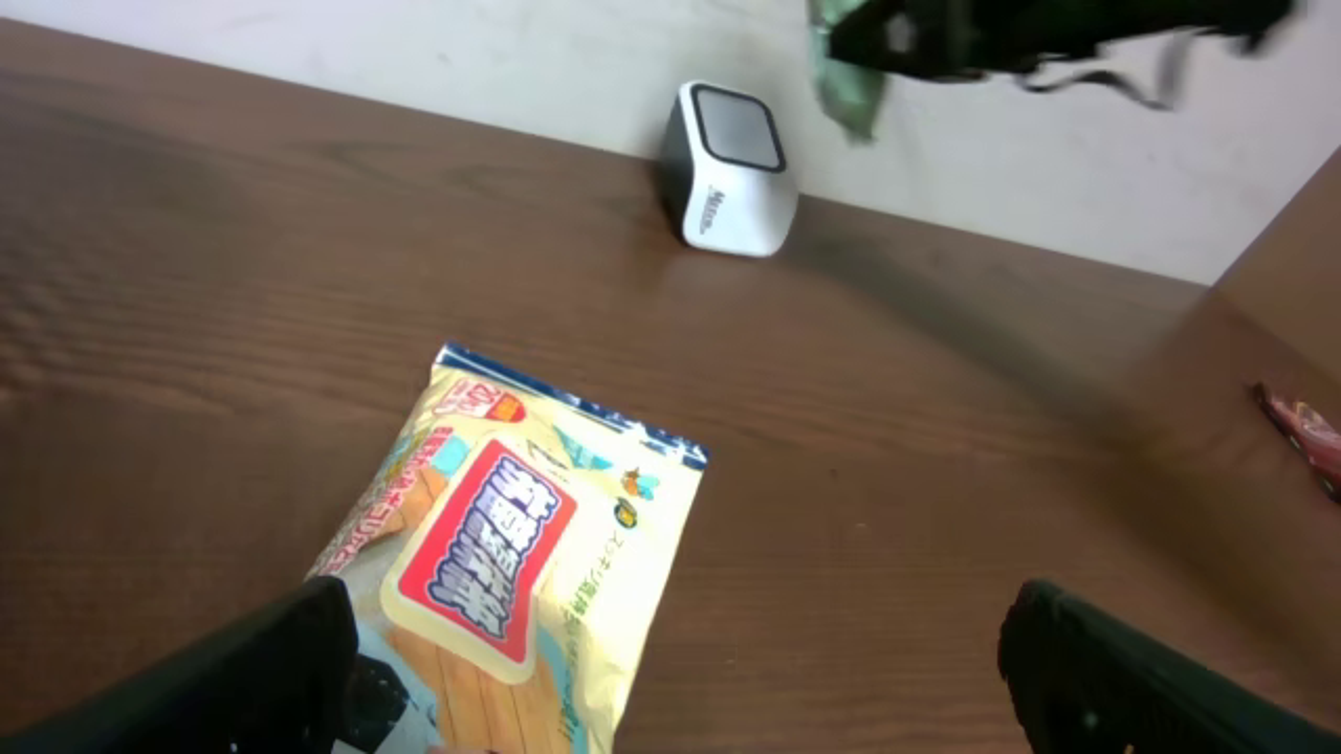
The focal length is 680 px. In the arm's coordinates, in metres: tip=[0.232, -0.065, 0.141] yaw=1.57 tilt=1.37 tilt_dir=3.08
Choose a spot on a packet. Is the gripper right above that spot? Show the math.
Packet: at (499, 551)
Where the gripper would land: below the picture
Gap right in the picture: about -0.023 m
Gap up in the picture: about 0.085 m
Picture right, in the arm's axes = (cos(yaw), sin(yaw)) = (cos(1.57), sin(1.57)) = (0.001, 1.000)
Picture up, in the arm's axes = (-sin(yaw), cos(yaw)) = (-1.000, 0.001)
Move = gap right * picture right + gap up * picture up = -0.023 * (0.001, 1.000) + 0.085 * (-1.000, 0.001) = (-0.085, -0.023) m
Goal = tip + move = (0.232, -0.065) + (-0.085, -0.023) = (0.147, -0.088) m
Distance to move = sqrt((-0.085)^2 + (-0.023)^2) = 0.088 m
Lined up (within 0.02 m)? 0.088 >= 0.02, so no
